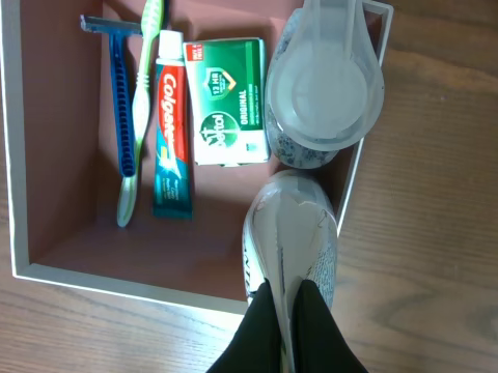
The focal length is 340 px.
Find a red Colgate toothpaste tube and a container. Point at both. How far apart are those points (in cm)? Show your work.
Red Colgate toothpaste tube: pixel (172, 200), depth ≈ 27.8 cm
Container: pixel (165, 260), depth ≈ 25.4 cm
Offset in the image plane ≈ 4.5 cm
Depth offset = 27.8 − 25.4 = 2.4 cm
Straight-line distance = √(offset in the image plane² + depth offset²) = √(4.5² + 2.4²) = 5.1 cm
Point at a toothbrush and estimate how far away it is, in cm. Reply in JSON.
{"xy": [151, 16], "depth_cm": 23.1}
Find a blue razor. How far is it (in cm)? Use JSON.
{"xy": [117, 29], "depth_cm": 23.2}
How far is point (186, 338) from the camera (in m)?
0.331
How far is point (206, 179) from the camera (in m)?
0.281
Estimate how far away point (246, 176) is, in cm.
27.9
